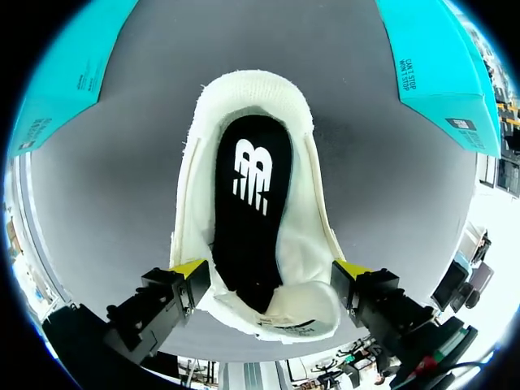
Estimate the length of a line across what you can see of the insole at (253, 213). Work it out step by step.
True span: about 5.4 cm
Edge pixels: (215, 210), (281, 216)
Span in the image = sqrt((281 - 215)^2 + (216 - 210)^2) = 66 px
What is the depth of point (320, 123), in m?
0.163
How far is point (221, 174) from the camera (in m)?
0.130
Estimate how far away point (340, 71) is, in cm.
14.4
